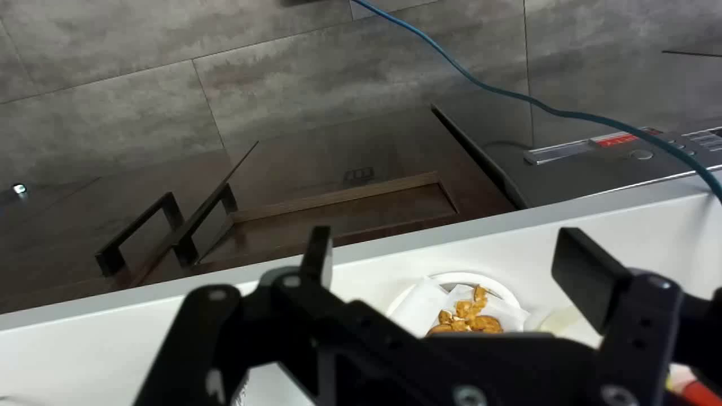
The distance from the camera to the surface at (1,18) is 1.142 meters.
Seen from the camera, the surface at (181,39) lies at a depth of 1.151 meters.
The depth of the surface at (199,185) is 0.875 meters.
Of the surface at (227,111) and the surface at (491,305), the more distant from the viewpoint is the surface at (227,111).
Measured in 3D, the distance from the surface at (181,39) to the surface at (1,18) is 0.494 meters.
By my estimate, the surface at (616,61) is 1.206 meters from the camera.
The surface at (272,120) has a depth from the camera of 1.235 meters.
